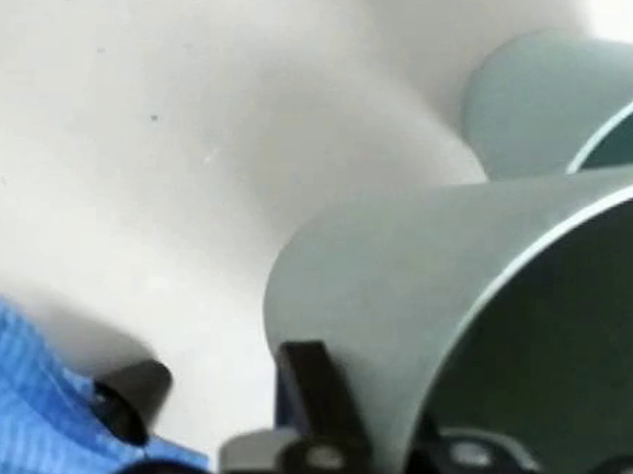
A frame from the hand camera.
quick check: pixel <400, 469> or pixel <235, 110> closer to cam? pixel <400, 469>
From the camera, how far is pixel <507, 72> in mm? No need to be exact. 374 mm
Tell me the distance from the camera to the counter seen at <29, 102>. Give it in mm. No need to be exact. 376 mm
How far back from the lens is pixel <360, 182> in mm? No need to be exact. 413 mm
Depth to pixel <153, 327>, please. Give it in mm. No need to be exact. 422 mm
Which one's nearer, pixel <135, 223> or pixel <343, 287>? pixel <343, 287>
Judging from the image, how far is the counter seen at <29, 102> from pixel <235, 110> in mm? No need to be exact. 76 mm
